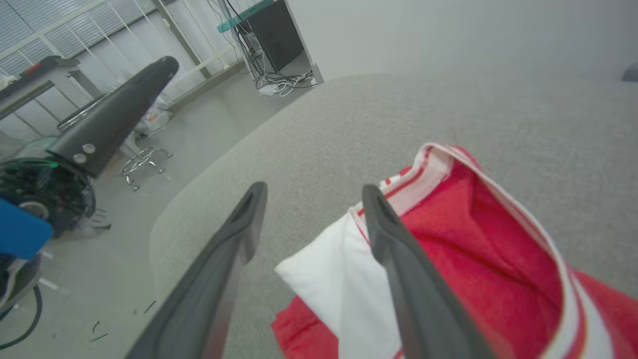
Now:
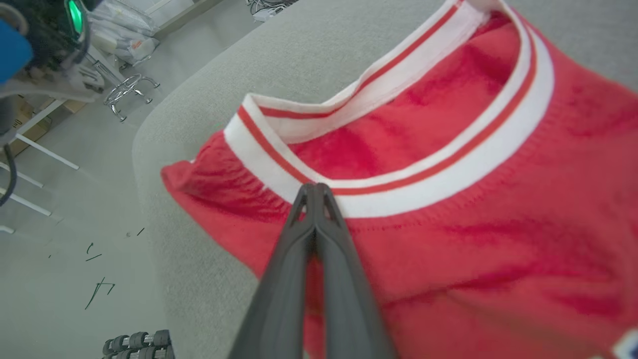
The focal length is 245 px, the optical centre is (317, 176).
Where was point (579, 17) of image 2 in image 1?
[525, 138]
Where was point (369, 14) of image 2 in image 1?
[354, 127]
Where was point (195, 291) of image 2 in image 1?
out of view
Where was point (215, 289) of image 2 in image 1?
out of view
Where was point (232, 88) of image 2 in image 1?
hidden
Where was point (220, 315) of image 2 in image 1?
out of view
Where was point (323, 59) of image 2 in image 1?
[318, 174]
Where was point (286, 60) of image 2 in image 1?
[287, 172]
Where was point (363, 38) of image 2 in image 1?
[349, 153]
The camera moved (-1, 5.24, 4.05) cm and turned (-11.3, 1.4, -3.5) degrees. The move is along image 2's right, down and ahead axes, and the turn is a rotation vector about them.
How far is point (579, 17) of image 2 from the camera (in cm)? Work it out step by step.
In image 1: (525, 138)
Lens distortion: too large to triangulate
Depth by eye ≈ 16.5 cm
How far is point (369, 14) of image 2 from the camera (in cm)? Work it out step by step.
In image 1: (354, 127)
Lens distortion: small
With the camera's turn undone = (354, 127) rotated by (11.3, -1.4, 3.5) degrees = (355, 77)
Parallax in y = 77 − 14 = 63 px
Pixels from centre = 77 − 176 = -99 px
Depth = (focal length × move down − pixels from centre × move ahead) ÷ parallax = (245 × 5.24 − (-99) × 4.05) ÷ 63 = (1283.8 − (-400.95)) ÷ 63 = 1684.75 ÷ 63 = 26.7 cm
